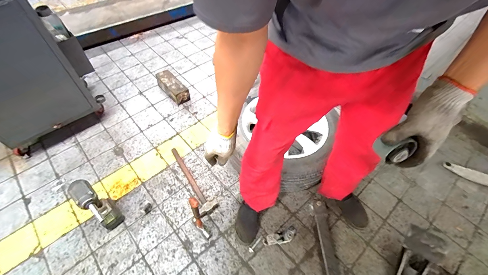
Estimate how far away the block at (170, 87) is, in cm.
151.9
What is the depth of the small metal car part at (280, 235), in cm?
99.4
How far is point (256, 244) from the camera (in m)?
0.991
